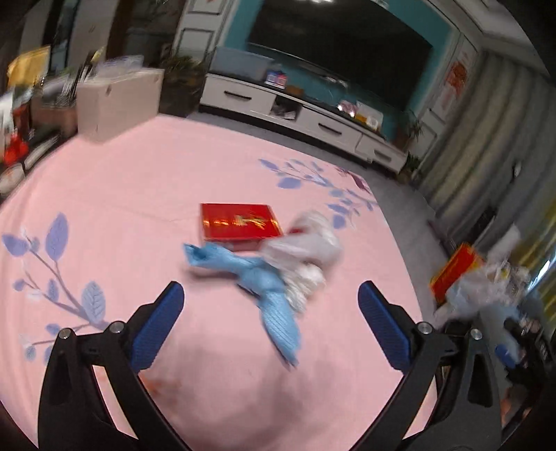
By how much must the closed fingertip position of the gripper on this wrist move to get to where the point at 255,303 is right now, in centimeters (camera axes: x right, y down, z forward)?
(-1.5, 4.2, 6.9)

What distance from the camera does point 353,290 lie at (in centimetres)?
25.1

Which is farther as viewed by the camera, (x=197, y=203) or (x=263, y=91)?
(x=263, y=91)

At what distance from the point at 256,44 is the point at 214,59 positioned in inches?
16.01

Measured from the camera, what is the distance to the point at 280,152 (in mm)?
467

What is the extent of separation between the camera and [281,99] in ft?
5.254

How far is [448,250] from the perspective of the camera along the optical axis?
1.410 m

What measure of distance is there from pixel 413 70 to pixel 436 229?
1670 millimetres

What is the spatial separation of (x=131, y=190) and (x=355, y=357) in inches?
13.51

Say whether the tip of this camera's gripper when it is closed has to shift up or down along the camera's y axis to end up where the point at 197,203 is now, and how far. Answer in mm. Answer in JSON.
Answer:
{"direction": "up", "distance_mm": 62}

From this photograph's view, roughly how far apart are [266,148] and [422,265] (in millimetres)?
1282

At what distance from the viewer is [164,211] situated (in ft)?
0.787

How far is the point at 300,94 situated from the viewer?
1.616 m

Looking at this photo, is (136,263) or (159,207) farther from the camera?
(159,207)

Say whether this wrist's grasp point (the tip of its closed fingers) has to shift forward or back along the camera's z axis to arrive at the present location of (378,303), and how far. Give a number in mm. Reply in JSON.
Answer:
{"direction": "back", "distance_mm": 48}

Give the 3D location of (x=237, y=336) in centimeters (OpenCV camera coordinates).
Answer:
(-3.0, 10.0, 17.0)

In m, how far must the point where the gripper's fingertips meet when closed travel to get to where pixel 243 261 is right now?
0.074

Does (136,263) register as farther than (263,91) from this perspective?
No

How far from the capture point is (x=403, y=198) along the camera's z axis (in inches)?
71.44

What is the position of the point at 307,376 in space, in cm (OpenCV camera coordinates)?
(3.3, 14.0, 15.8)

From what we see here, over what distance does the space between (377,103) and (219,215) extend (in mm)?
2262

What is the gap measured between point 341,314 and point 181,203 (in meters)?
0.238

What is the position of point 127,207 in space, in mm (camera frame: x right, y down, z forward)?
(-178, -21, 222)

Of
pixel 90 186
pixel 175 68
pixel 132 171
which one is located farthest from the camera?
pixel 175 68

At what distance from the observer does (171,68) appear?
1414mm

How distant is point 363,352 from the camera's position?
189mm

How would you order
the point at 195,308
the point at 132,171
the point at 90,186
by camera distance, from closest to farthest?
the point at 195,308, the point at 90,186, the point at 132,171
